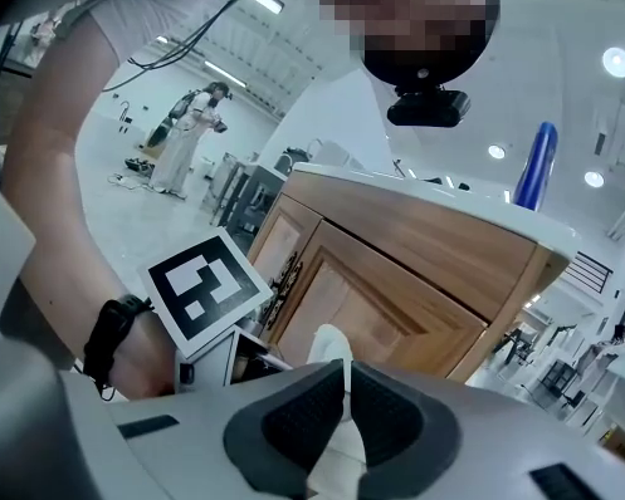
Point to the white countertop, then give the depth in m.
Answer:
[445,192], 0.167 m

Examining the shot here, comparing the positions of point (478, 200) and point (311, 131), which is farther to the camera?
point (311, 131)

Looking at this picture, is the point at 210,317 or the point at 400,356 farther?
the point at 400,356

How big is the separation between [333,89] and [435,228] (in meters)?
3.94

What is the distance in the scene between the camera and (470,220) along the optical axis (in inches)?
5.32

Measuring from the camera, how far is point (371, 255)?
21.4 centimetres

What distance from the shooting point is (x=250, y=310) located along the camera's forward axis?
112 millimetres

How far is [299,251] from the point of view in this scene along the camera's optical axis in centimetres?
34.8

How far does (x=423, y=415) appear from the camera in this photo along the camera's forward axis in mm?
42

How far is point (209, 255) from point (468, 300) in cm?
19.4

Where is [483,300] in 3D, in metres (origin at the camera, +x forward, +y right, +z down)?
(0.106, 0.129, 0.038)

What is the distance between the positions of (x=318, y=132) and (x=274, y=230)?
3346 mm

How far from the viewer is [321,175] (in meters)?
0.41

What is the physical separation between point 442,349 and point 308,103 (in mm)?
3693

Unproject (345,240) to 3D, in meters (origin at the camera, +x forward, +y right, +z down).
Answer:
(0.261, 0.045, -0.013)

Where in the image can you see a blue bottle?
(535, 166)

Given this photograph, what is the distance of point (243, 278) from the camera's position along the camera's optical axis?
12.1 centimetres

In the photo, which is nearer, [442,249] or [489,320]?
[489,320]

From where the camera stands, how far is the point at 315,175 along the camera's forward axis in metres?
0.43
